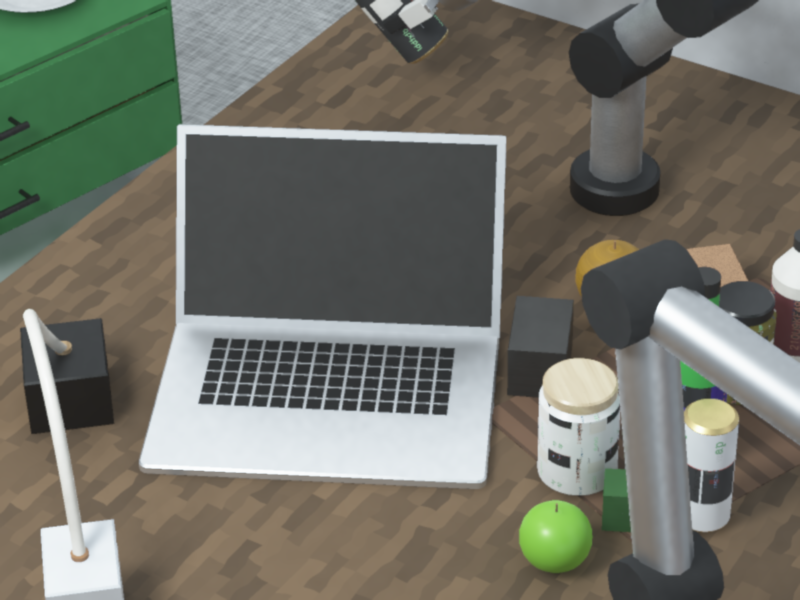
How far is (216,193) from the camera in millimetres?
2503

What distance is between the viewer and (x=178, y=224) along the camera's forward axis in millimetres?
2514

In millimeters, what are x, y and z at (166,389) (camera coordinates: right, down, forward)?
(-248, 95, 2443)

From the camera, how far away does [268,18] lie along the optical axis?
183.40 inches

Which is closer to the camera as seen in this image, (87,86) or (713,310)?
(713,310)

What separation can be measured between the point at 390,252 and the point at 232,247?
0.17m

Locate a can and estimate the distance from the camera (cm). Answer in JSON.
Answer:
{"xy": [710, 461], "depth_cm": 220.6}

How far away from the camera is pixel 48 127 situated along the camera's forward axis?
3378 millimetres

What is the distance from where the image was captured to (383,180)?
2484mm

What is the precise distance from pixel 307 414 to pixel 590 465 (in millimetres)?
314

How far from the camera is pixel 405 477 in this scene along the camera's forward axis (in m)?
2.33

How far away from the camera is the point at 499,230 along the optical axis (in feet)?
8.15

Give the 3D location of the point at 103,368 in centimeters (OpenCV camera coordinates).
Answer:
(-30.7, 7.1, 238.2)

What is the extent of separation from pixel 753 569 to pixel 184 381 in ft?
2.10

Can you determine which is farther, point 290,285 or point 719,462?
point 290,285

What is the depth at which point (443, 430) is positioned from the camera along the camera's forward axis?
7.814 ft

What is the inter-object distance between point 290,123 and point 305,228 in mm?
397

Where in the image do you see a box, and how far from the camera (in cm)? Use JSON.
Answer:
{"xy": [537, 342], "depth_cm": 240.9}

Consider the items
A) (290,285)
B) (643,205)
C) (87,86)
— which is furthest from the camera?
(87,86)
